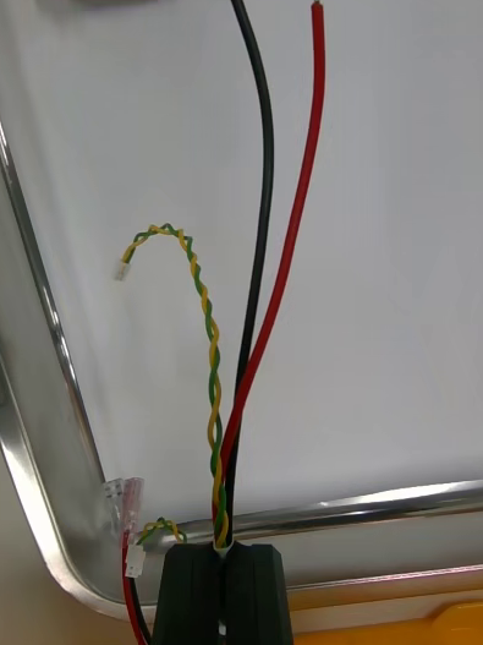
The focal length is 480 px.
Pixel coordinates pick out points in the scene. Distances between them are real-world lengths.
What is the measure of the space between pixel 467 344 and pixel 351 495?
0.255 feet

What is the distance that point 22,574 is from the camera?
8.66 inches

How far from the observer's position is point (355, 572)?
187mm

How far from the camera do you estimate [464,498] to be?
0.656 ft

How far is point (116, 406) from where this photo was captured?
0.631 feet

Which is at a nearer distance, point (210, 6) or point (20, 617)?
point (210, 6)

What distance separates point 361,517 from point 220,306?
0.350ft

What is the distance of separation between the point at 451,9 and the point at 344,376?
127mm

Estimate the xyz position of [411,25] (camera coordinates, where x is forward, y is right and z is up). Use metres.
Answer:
(0.153, 0.054, 0.094)

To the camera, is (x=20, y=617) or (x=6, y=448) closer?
(x=6, y=448)

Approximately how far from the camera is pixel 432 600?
0.715ft

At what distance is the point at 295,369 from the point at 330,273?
3.9cm

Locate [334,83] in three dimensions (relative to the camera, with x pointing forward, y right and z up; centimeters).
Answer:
(15.8, 3.0, 7.8)

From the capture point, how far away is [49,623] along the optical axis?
228 millimetres

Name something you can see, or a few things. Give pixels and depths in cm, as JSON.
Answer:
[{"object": "metal tray", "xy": [16, 338], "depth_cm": 16.5}]

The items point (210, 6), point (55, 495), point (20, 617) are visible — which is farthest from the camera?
point (20, 617)

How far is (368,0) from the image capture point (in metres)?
0.15

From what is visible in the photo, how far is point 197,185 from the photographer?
0.17 metres
